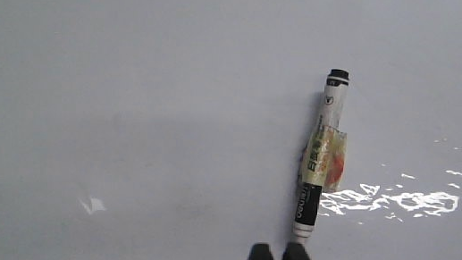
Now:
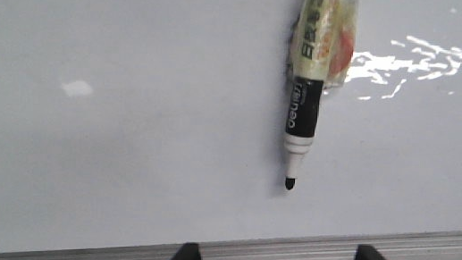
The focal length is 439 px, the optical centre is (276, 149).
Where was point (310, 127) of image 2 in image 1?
[312, 218]
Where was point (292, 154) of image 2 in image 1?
[298, 237]
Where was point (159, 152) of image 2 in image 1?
[202, 232]
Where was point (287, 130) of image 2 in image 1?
[295, 220]
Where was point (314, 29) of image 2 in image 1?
[316, 152]
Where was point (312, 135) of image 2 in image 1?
[313, 224]
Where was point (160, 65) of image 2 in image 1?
[211, 171]
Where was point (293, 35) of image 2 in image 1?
[303, 156]
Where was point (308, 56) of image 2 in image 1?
[312, 169]
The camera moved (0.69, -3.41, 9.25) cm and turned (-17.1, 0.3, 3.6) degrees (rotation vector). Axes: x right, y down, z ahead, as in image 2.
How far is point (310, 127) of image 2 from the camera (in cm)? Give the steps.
Same point in image 1: (312, 218)
Lens distortion: small
Corrected for the turn = (312, 218) rotated by (17.1, -0.3, -3.6) degrees = (310, 84)
Parallax in y = 84 - 127 = -43 px
Pixels from centre = 84 - 149 = -65 px
Depth = (focal length * move down - pixels from centre * move ahead) / parallax = (439 * (-3.41) - (-65) * 9.25) / (-43) = (-1496.99 - (-601.25)) / (-43) = -895.74 / (-43) = 20.8 cm
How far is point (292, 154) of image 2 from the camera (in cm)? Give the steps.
Same point in image 1: (298, 237)
Lens distortion: small
Corrected for the turn = (298, 237) rotated by (17.1, -0.3, -3.6) degrees = (297, 103)
Parallax in y = 103 - 154 = -51 px
Pixels from centre = 103 - 149 = -46 px
Depth = (focal length * move down - pixels from centre * move ahead) / parallax = (439 * (-3.41) - (-46) * 9.25) / (-51) = (-1496.99 - (-425.5)) / (-51) = -1071.49 / (-51) = 21.0 cm
